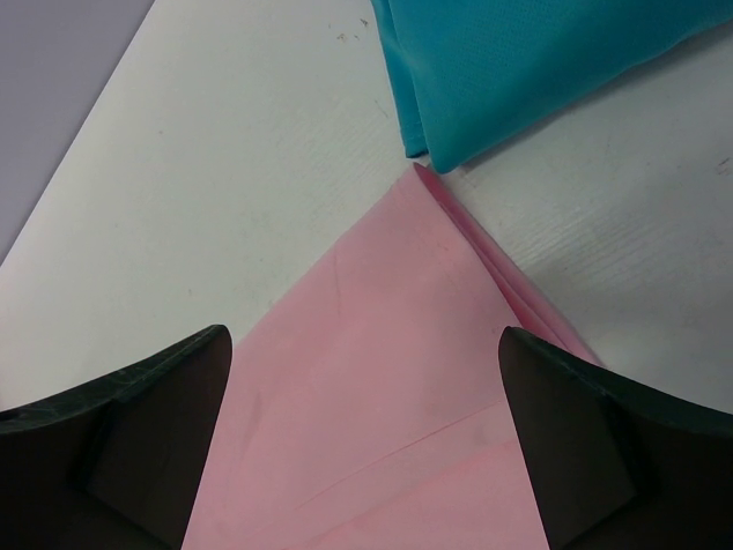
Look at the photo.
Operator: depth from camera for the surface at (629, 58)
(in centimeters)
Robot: Around 16.4 centimeters.
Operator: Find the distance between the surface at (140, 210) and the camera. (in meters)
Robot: Maybe 0.379 meters.
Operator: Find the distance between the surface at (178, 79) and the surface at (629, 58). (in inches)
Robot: 12.3 inches or so.
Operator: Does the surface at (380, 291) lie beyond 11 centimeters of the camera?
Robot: Yes
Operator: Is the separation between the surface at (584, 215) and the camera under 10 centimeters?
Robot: No
